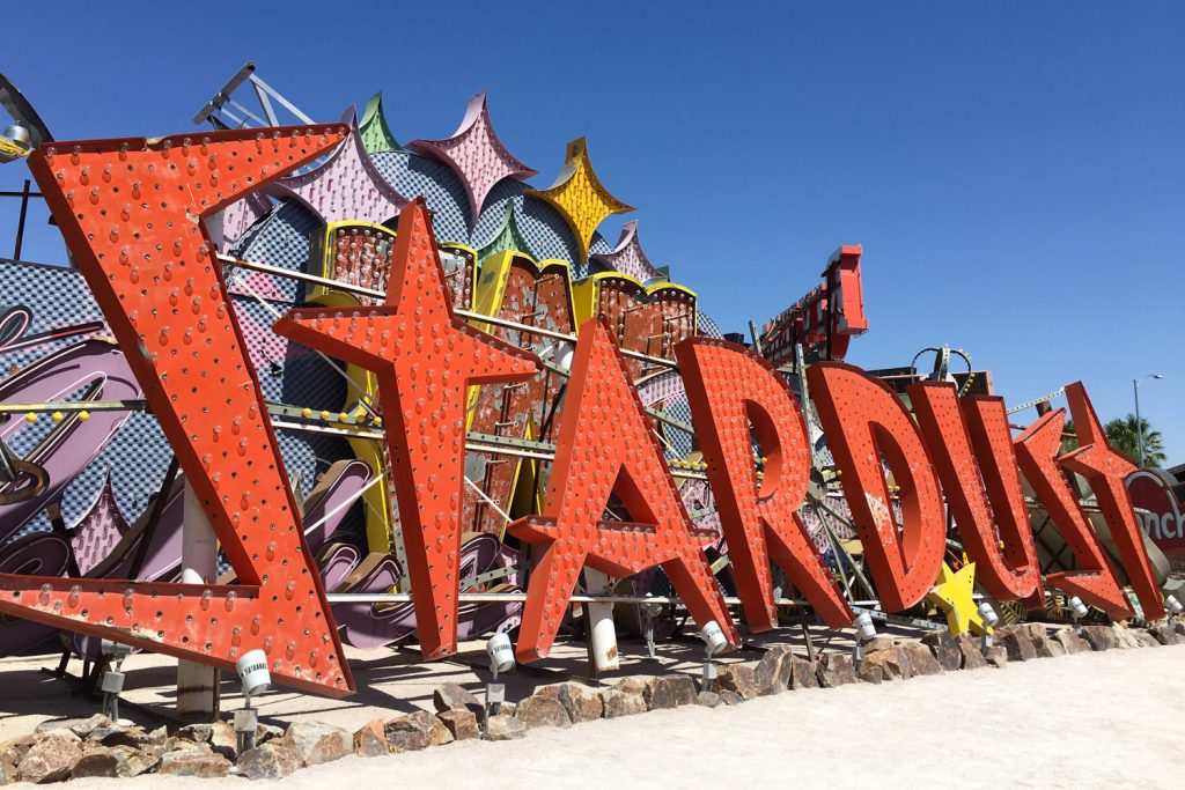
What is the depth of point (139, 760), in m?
6.55
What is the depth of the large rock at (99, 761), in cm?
641.4
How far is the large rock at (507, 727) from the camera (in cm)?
815.6
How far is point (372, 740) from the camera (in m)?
7.39
